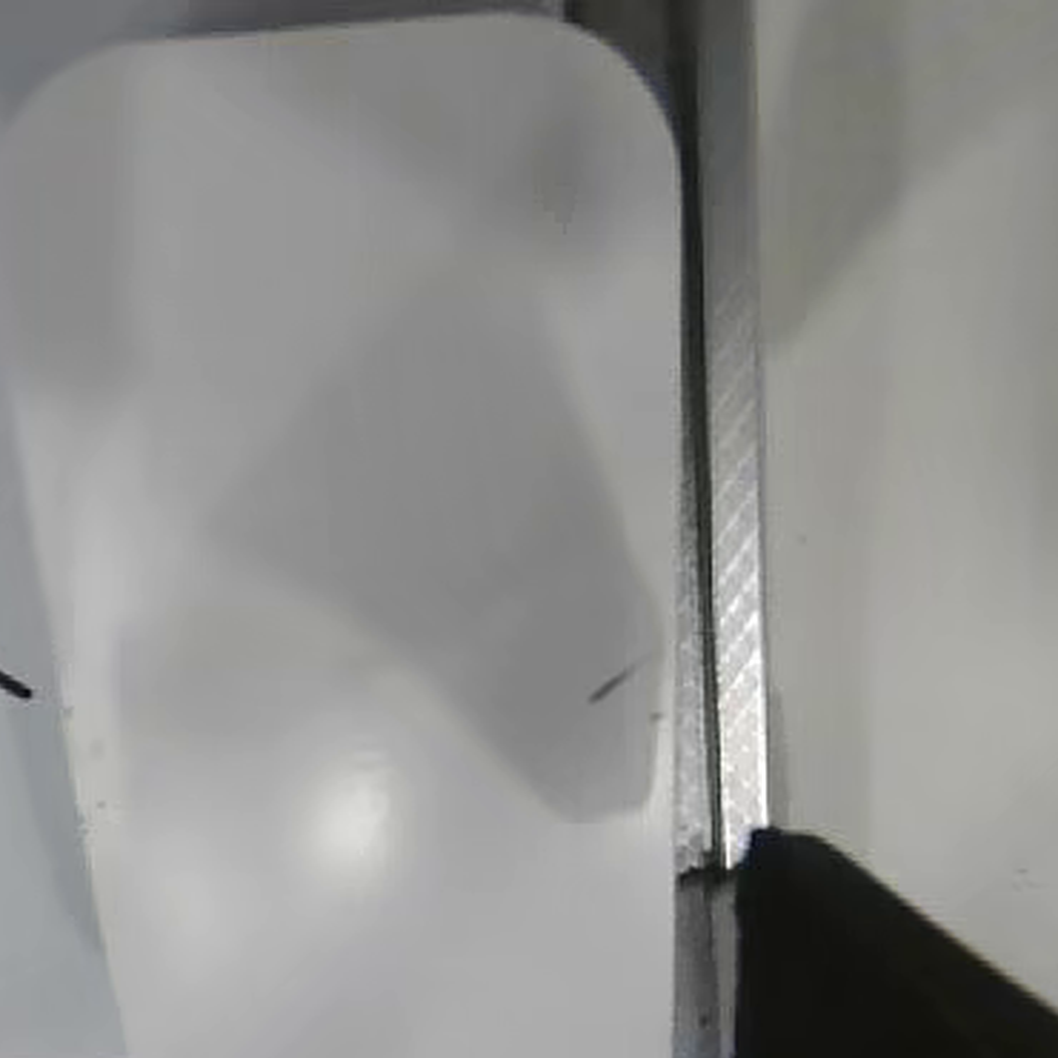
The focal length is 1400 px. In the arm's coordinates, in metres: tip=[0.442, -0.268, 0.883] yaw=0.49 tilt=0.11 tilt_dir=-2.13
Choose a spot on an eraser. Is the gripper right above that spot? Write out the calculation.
Eraser: at (350, 573)
Spot straight below the gripper: (356, 799)
Gap right in the picture ≈ -0.001 m
Gap up in the picture ≈ 0.024 m
Picture right, in the arm's axes = (cos(yaw), sin(yaw)) = (cos(0.49), sin(0.49)) = (0.882, 0.471)
Picture up, in the arm's axes = (-sin(yaw), cos(yaw)) = (-0.471, 0.882)
Move = gap right * picture right + gap up * picture up = -0.001 * (0.882, 0.471) + 0.024 * (-0.471, 0.882) = (-0.012, 0.021) m
New position = tip + move = (0.442, -0.268) + (-0.012, 0.021) = (0.430, -0.247) m
Distance to move = sqrt((-0.012)^2 + 0.021^2) = 0.024 m
Lined up (within 0.02 m)? 0.024 >= 0.02, so no
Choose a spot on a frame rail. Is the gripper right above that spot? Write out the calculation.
Frame rail: at (727, 573)
Spot straight below the gripper: (356, 799)
Gap right in the picture ≈ 0.041 m
Gap up in the picture ≈ 0.010 m
Picture right, in the arm's axes = (cos(yaw), sin(yaw)) = (cos(0.49), sin(0.49)) = (0.882, 0.471)
Picture up, in the arm's axes = (-sin(yaw), cos(yaw)) = (-0.471, 0.882)
Move = gap right * picture right + gap up * picture up = 0.041 * (0.882, 0.471) + 0.010 * (-0.471, 0.882) = (0.031, 0.028) m
New position = tip + move = (0.442, -0.268) + (0.031, 0.028) = (0.473, -0.240) m
Distance to move = sqrt(0.031^2 + 0.028^2) = 0.042 m
Lined up (within 0.02 m)? 0.042 >= 0.02, so no
